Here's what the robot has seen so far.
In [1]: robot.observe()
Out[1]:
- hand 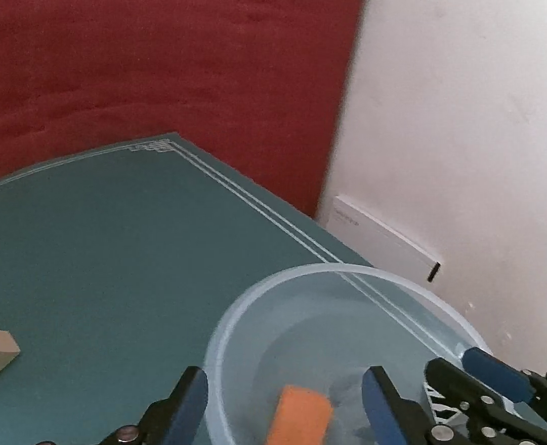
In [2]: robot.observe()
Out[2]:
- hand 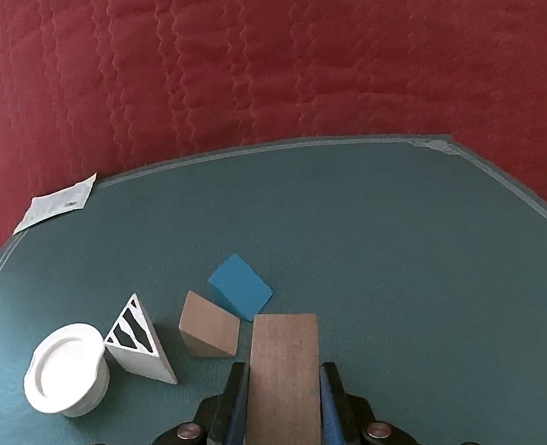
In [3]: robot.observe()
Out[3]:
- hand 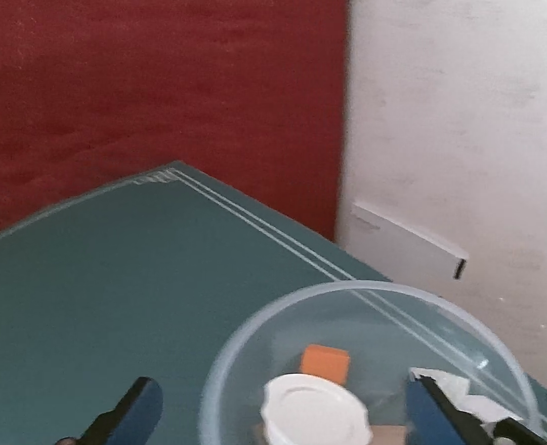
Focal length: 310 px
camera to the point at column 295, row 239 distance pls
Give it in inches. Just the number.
13.0

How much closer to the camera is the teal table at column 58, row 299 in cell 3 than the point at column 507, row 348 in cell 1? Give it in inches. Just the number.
15.6

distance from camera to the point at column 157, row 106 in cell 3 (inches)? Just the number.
22.7

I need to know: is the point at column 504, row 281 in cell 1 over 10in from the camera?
Yep

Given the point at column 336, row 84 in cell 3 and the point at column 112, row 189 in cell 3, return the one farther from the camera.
point at column 336, row 84 in cell 3

